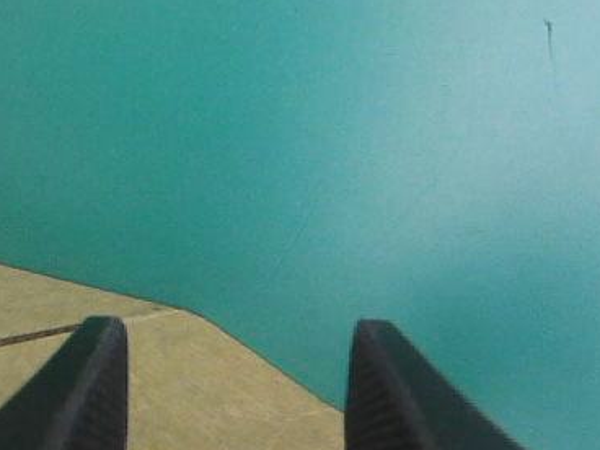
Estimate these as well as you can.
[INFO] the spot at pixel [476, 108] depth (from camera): 24.6 cm
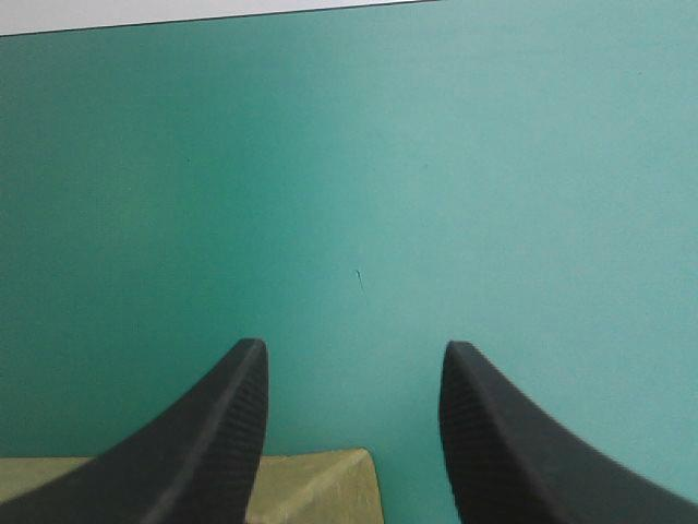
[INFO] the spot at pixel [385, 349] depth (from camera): 34.0 cm
